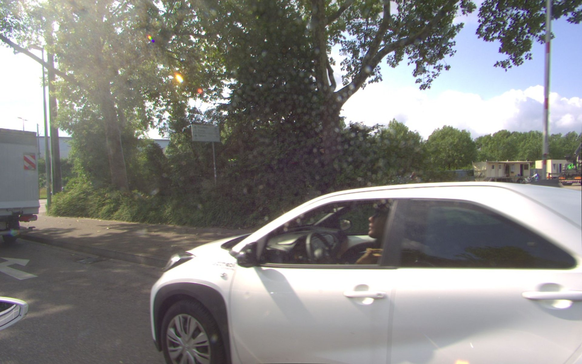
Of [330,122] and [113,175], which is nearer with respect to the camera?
[330,122]

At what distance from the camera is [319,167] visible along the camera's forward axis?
8608 millimetres

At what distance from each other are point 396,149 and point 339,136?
220 centimetres

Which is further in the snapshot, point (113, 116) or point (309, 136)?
point (113, 116)

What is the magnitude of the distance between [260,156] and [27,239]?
731 centimetres

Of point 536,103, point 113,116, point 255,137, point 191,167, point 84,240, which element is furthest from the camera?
point 113,116

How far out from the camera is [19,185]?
333 inches

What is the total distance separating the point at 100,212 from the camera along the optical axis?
43.1 feet

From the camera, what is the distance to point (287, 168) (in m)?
9.10

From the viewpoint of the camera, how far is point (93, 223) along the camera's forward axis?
11.5 meters

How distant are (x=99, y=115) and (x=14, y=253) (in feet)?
38.3

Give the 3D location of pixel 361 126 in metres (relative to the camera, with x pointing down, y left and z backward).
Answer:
(-1.87, -2.22, -9.43)

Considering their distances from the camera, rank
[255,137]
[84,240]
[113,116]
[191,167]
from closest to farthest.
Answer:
[84,240]
[255,137]
[191,167]
[113,116]

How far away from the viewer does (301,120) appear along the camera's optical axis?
8597 mm

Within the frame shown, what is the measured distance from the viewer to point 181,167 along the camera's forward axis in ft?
38.5

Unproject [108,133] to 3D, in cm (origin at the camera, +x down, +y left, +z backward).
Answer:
(-262, 918, -1496)

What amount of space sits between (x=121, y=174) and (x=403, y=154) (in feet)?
45.5

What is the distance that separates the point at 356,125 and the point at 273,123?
102 inches

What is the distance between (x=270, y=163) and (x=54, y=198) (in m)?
16.6

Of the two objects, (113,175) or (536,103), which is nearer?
(536,103)

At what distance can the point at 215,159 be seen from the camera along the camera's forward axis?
12831 mm

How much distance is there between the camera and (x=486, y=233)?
8.32 feet

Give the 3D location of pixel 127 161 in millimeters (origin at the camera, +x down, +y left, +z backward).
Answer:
(-1608, 10382, -18815)
